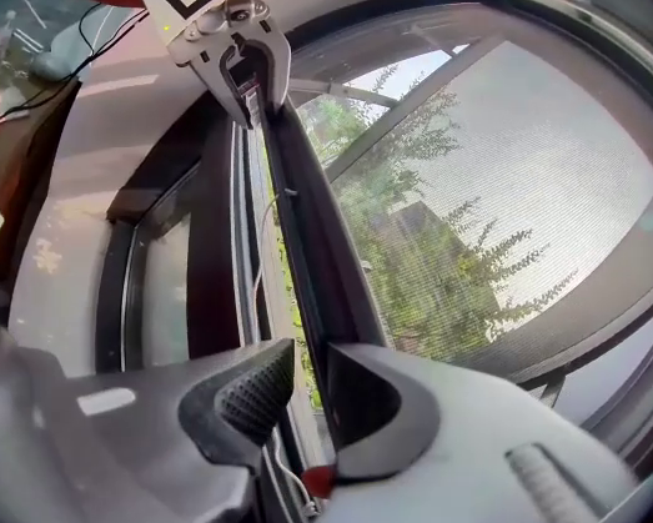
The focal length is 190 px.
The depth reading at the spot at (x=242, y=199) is 17.2 cm.
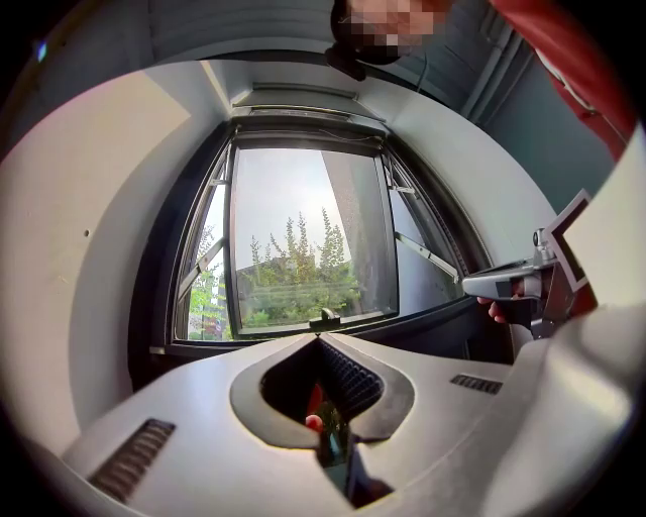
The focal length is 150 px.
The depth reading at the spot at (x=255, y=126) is 46.1 cm.
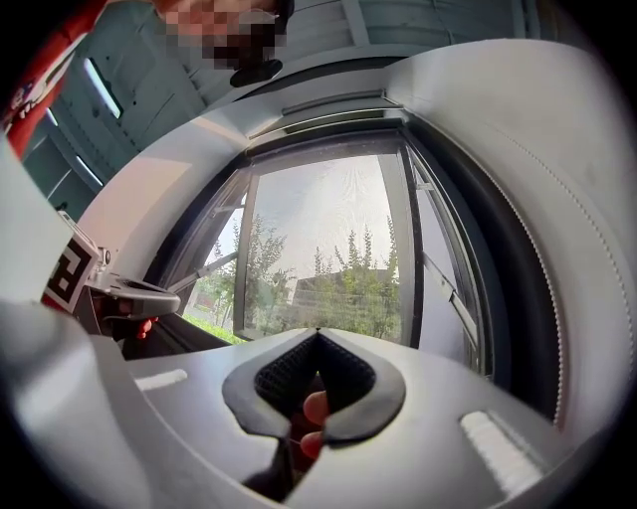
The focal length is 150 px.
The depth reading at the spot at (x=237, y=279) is 58.8 cm.
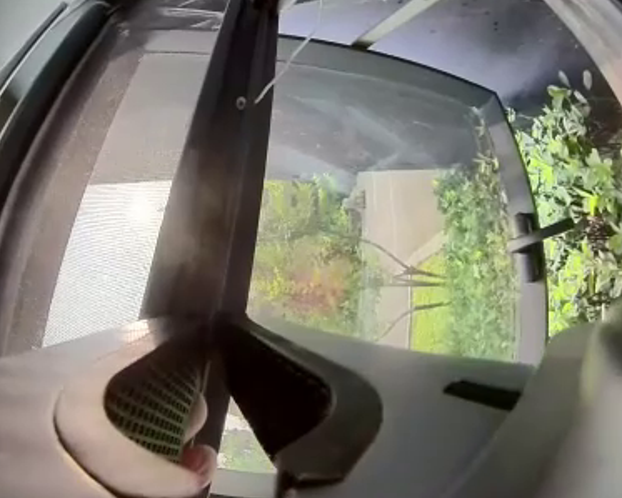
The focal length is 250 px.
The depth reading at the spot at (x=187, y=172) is 10.6 cm.
